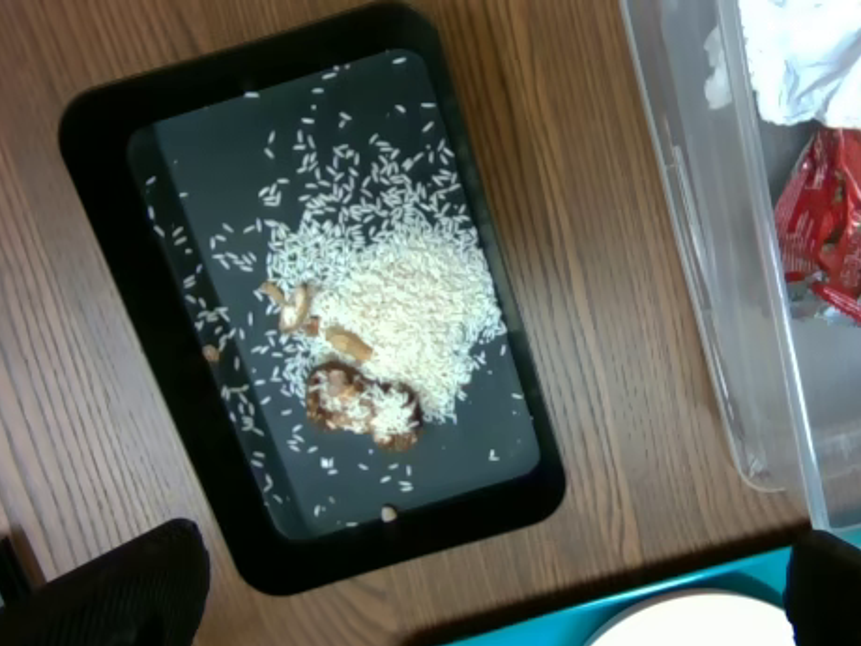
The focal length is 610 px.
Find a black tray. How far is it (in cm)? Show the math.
Position in the image: (107, 132)
Edge pixels: (236, 48), (392, 564)
Apparent size = √((392 − 236)² + (564 − 48)²) = 539 px
Real size ≈ 27.9 cm
Distance = focal length × real size ÷ apparent size = 610 × 27.9 ÷ 539 = 31.6 cm
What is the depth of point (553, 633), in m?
0.388
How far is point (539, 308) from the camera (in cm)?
34.9
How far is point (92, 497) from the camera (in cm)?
35.6
